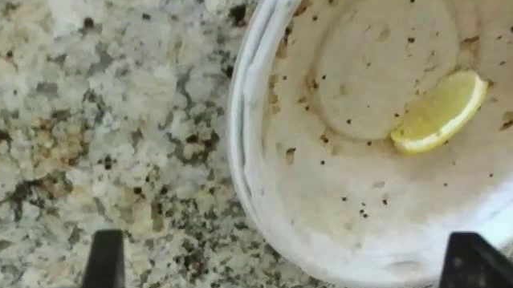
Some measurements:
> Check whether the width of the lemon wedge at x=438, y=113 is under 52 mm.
Yes.
